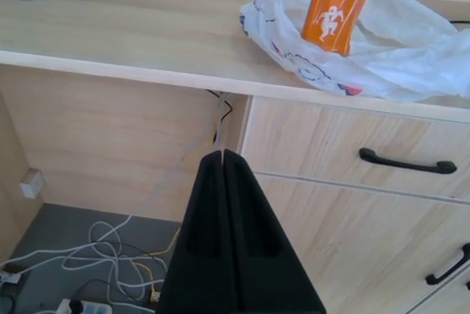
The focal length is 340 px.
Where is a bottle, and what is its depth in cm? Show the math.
Location: (324, 23)
Opposite edges: (310, 6), (354, 21)
Apparent size = √((354 - 310)² + (21 - 6)²) = 46 px
Actual size ≈ 5.6 cm
Distance from the camera = focal length · actual size / apparent size = 340 · 5.6 / 46 = 41.4 cm
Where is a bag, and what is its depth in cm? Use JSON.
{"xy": [411, 63], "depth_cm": 34.7}
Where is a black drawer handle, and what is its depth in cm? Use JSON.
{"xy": [446, 168], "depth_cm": 46.0}
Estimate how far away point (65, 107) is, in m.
1.061
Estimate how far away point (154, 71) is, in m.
0.419
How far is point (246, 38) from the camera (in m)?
0.513
